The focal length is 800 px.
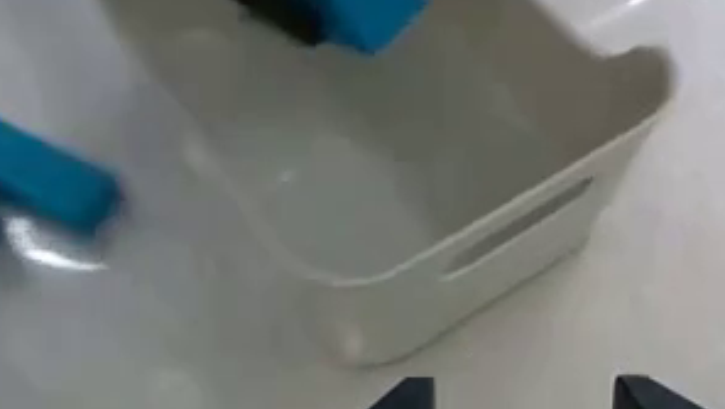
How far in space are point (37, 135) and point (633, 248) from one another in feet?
0.786

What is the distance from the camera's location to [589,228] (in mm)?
275

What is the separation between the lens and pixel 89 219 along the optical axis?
12.07 inches

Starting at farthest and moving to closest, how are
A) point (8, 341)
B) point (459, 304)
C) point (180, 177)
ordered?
point (180, 177)
point (8, 341)
point (459, 304)

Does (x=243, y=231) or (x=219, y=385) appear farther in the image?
(x=243, y=231)

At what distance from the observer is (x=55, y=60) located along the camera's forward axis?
0.364 metres

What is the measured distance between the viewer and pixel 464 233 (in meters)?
0.209

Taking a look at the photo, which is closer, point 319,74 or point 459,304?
point 459,304

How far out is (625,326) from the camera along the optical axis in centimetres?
27.7

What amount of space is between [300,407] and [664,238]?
0.150 metres

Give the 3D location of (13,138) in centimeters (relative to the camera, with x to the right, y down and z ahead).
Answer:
(-12.9, -2.3, 32.1)

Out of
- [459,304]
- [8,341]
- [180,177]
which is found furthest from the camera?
[180,177]

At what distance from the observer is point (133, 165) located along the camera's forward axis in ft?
1.085

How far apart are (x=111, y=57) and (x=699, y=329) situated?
265 millimetres

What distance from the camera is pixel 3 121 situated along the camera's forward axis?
327 millimetres

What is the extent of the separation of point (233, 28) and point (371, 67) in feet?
0.208

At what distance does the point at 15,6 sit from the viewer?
383 mm

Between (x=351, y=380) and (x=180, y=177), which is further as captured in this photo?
(x=180, y=177)

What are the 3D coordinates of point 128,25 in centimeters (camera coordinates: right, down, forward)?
(-9.1, -7.0, 33.9)

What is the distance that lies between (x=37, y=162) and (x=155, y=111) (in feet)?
0.171

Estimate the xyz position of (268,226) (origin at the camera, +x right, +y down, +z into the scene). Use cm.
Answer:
(-3.4, 0.9, 30.9)

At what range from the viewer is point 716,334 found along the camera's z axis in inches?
10.76
